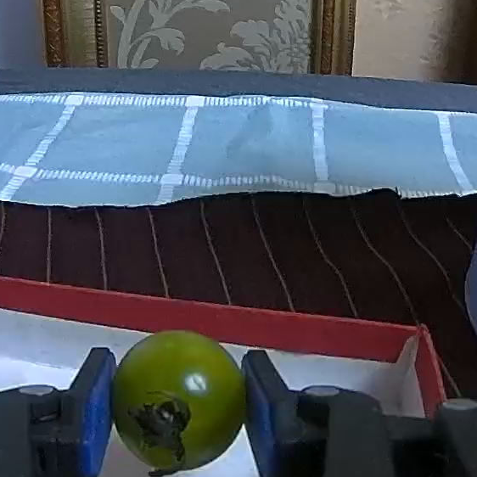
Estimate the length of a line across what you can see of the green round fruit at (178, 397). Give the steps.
Real size ≈ 2.9 cm
Edge pixels: (175, 330), (182, 471)
Apparent size = √((182 − 175)² + (471 − 330)²) = 141 px
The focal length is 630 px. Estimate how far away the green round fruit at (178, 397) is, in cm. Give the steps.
Distance from the camera = focal length × real size / apparent size = 630 × 2.9 / 141 = 13.0 cm
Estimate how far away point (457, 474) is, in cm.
7.2
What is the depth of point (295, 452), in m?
0.09
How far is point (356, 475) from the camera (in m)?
0.07
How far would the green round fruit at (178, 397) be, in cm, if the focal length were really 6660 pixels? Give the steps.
Distance from the camera = focal length × real size / apparent size = 6660 × 2.9 / 141 = 137.0 cm
